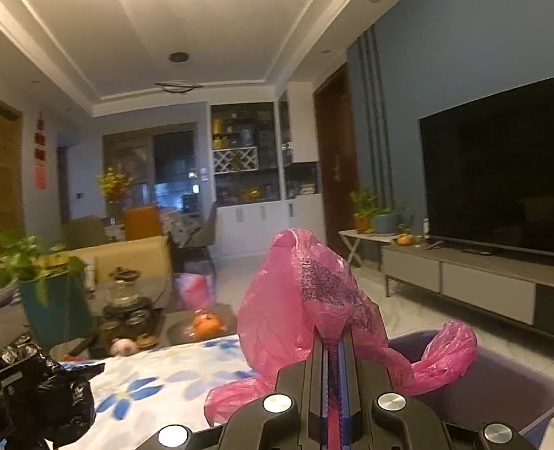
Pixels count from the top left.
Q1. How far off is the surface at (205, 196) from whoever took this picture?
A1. It's 5.11 meters away.

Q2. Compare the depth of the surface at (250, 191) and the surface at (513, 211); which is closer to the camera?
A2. That's the surface at (513, 211).

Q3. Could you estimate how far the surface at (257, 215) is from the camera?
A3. The surface at (257, 215) sits about 5.15 meters away.

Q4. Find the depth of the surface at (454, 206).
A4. It's 1.90 meters away.

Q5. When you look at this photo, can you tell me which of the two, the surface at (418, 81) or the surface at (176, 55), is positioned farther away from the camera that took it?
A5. The surface at (176, 55) is the farther one.

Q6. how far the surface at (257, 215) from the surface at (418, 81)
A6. About 3.29 meters.

